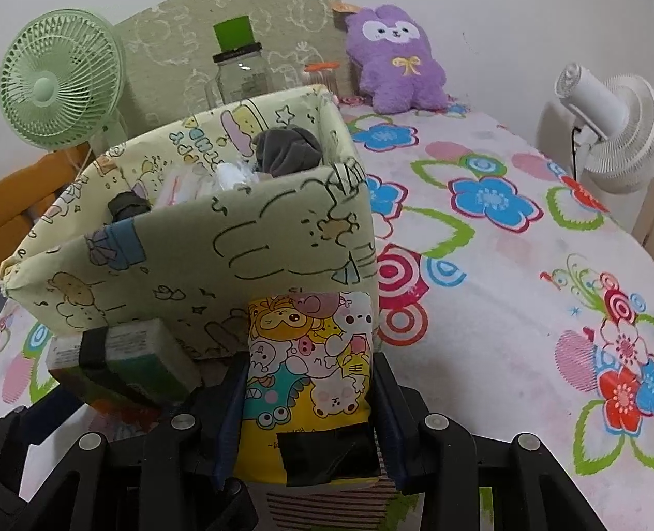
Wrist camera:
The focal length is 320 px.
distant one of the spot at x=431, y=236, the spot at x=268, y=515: the spot at x=431, y=236
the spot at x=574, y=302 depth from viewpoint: 152 millimetres
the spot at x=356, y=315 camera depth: 118 millimetres
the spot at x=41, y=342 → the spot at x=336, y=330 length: 286 millimetres
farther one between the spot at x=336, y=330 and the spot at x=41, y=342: the spot at x=41, y=342
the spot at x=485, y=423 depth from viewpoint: 119 millimetres
